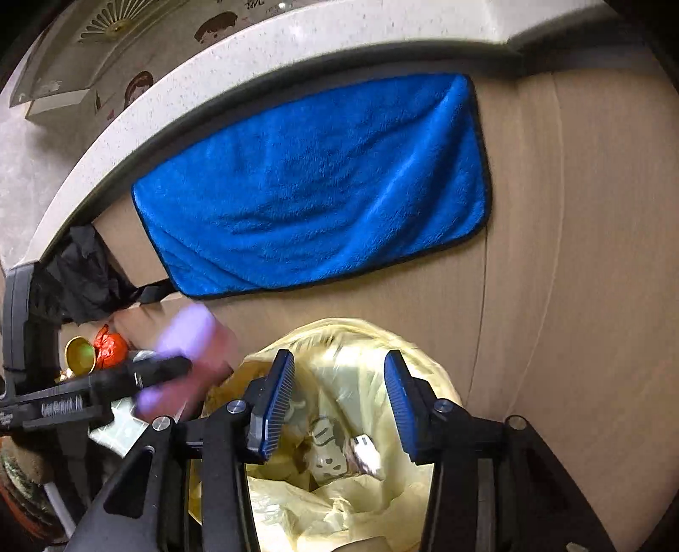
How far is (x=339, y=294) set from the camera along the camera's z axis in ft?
0.899

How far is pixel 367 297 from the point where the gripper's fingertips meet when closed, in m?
0.148

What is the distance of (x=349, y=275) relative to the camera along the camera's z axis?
9.86 inches

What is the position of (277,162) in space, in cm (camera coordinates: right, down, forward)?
(-5.1, -10.5, 19.8)

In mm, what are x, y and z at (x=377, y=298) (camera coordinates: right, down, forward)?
(41, 12, 272)

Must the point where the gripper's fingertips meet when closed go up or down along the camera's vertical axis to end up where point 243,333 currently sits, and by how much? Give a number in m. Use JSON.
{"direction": "down", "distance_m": 0.024}

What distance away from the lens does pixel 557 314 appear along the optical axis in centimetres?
17.4

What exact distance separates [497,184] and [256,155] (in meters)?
0.217

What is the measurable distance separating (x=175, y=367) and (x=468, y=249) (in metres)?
0.266

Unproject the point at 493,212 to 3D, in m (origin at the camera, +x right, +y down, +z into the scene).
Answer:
(0.147, -0.071, 0.208)

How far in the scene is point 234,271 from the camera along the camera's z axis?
25.8 centimetres

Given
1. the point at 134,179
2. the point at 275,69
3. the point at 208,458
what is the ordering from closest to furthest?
the point at 208,458 < the point at 275,69 < the point at 134,179

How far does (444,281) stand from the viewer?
0.254m

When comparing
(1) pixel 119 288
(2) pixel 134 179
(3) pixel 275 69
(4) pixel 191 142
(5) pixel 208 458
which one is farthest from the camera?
(1) pixel 119 288

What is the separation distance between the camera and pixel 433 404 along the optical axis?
0.256 feet

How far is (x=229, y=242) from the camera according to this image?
24.2 cm

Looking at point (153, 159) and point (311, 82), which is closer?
point (311, 82)

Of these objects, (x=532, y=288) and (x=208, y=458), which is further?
(x=532, y=288)

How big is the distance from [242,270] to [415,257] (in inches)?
6.79

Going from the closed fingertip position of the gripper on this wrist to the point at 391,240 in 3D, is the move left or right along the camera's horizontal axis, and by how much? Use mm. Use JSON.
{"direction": "right", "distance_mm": 45}

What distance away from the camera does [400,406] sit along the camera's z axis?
0.283ft

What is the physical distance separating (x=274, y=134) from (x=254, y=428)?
20.8 cm

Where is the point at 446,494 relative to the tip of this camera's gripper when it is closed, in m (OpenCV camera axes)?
(0.024, 0.011, -0.088)

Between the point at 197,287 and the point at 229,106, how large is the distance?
7.89 inches

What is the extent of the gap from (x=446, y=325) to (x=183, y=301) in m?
0.334

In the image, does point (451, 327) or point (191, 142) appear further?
point (451, 327)

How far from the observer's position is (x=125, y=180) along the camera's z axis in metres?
0.216
